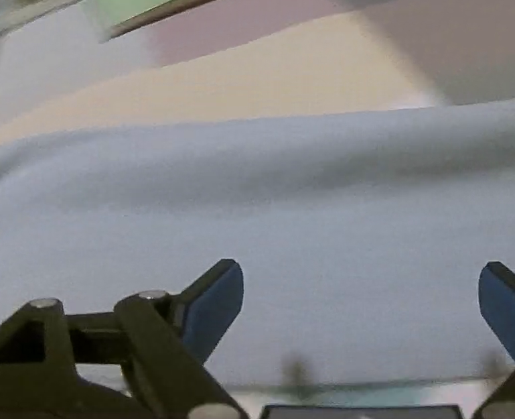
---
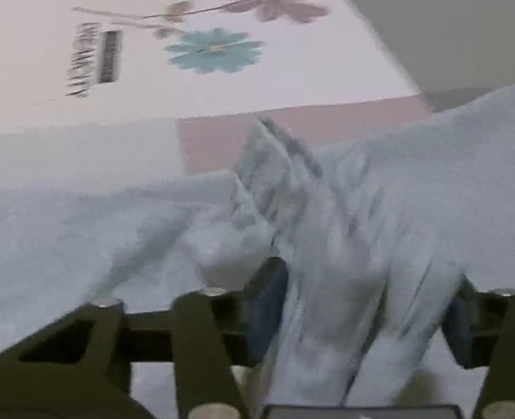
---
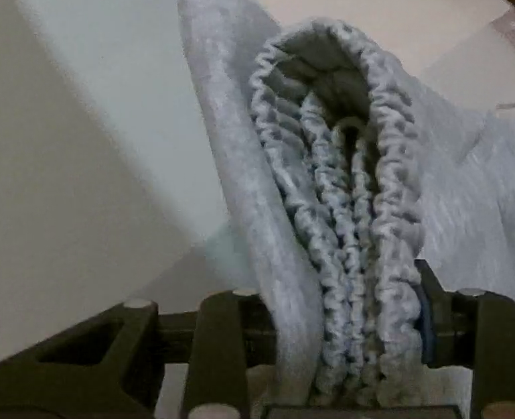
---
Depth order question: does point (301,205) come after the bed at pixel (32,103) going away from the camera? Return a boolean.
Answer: False
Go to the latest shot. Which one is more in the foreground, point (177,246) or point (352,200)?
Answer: Point (352,200).
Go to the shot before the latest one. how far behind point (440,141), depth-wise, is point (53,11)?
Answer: ~10.8 cm.
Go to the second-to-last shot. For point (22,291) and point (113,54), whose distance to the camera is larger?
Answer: Point (113,54).
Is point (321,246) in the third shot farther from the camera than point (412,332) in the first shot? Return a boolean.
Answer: False
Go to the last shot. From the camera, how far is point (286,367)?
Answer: ~11.6 cm.
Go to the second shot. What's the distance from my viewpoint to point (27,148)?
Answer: ~28.7 cm.
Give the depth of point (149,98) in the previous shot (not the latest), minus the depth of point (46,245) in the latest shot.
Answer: 7.7 cm.
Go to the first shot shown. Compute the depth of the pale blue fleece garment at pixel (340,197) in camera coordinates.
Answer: ~26.2 cm.
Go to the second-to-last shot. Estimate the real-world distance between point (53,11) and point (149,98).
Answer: ~17.0 cm.
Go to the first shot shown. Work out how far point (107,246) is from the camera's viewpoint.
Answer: ~26.5 cm.
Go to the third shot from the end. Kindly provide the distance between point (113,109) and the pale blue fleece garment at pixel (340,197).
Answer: ~18.0 cm.
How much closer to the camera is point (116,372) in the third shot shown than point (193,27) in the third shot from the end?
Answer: 32.9 cm.
